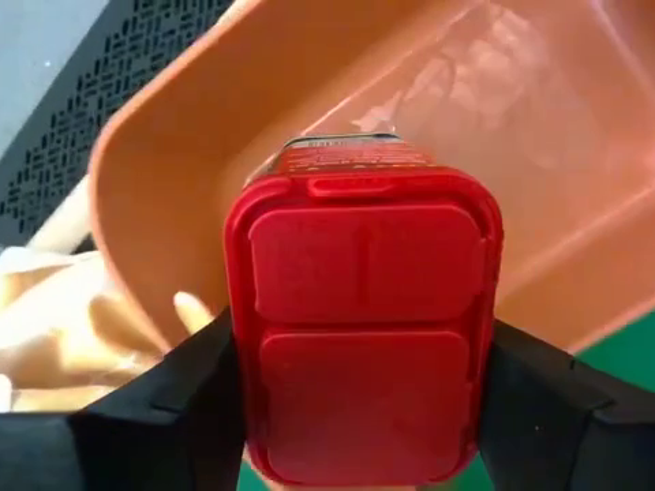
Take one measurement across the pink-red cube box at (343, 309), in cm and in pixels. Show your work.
Physical span ≈ 4.4 cm
Endpoints: (233, 312), (493, 307)
Apparent span = sqrt((493 - 233)^2 + (312 - 307)^2) = 260 px
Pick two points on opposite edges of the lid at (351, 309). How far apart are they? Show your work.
Physical span ≈ 4.5 cm
Endpoints: (232, 312), (493, 307)
Apparent span = sqrt((493 - 232)^2 + (312 - 307)^2) = 261 px
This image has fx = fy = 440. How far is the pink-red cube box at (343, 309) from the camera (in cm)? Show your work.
Distance from the camera = focal length * physical span / apparent span = 440 * 4.4 / 260 = 7.4 cm
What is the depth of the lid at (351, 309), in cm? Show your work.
Distance from the camera = focal length * physical span / apparent span = 440 * 4.5 / 261 = 7.6 cm
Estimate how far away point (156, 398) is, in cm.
6.1
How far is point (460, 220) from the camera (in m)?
0.068
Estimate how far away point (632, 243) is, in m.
0.157
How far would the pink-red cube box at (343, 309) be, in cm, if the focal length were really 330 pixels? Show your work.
Distance from the camera = focal length * physical span / apparent span = 330 * 4.4 / 260 = 5.6 cm
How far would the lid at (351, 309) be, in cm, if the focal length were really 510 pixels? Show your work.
Distance from the camera = focal length * physical span / apparent span = 510 * 4.5 / 261 = 8.8 cm
